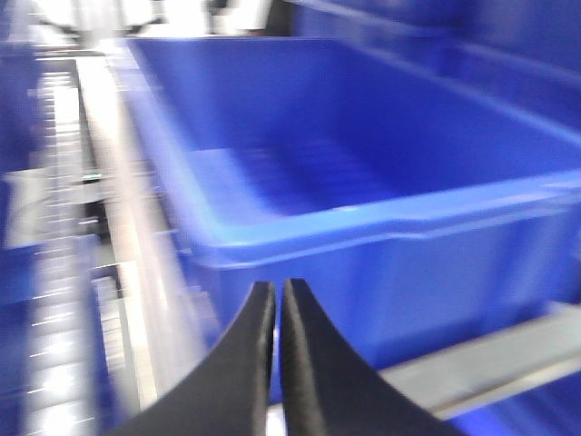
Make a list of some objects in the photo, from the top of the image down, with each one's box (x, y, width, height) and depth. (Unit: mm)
1. blue plastic bin: [462, 0, 119, 72], 611 mm
2. blue plastic bin: [115, 38, 466, 329], 277 mm
3. blue plastic bin: [438, 41, 143, 89], 583 mm

